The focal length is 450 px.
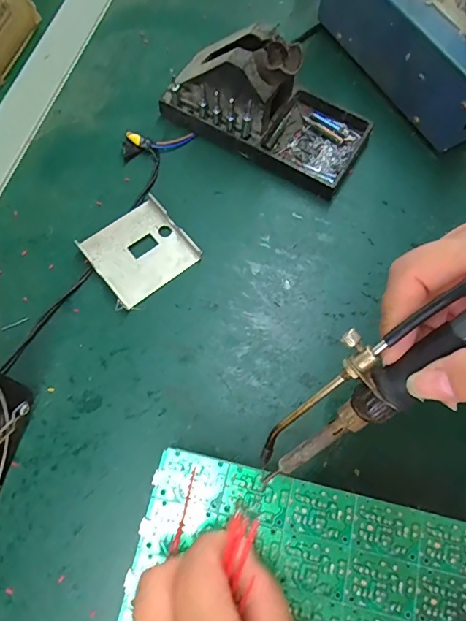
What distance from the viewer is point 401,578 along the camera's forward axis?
0.227 meters

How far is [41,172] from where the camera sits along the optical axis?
0.365m

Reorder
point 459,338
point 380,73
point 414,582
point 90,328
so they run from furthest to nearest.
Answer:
point 380,73, point 90,328, point 414,582, point 459,338

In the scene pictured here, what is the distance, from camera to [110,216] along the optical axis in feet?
1.146

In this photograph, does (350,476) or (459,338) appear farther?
(350,476)

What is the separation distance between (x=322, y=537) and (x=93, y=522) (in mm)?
138

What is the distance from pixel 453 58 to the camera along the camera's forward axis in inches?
12.75

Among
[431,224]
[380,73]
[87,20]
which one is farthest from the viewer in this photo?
[87,20]

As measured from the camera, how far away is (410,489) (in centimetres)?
28.0

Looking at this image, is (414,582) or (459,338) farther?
(414,582)

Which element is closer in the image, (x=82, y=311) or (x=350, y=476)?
(x=350, y=476)

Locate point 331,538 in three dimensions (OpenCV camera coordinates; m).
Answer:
(0.051, 0.119, 0.233)

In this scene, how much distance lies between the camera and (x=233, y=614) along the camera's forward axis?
0.530 ft

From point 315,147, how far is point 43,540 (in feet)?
1.123

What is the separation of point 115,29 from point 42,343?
0.311 m

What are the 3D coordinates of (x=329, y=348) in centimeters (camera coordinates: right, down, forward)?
(6.7, 2.7, 31.0)

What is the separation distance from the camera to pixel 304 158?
36.3 cm

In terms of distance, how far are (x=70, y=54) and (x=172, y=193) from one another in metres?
0.188

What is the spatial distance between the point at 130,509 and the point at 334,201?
0.881ft

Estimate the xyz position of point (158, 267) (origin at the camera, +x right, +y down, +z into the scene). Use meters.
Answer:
(-0.055, -0.032, 0.331)

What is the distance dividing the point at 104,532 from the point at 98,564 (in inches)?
0.68

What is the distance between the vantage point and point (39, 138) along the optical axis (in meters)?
0.377

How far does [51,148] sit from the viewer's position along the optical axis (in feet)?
1.224
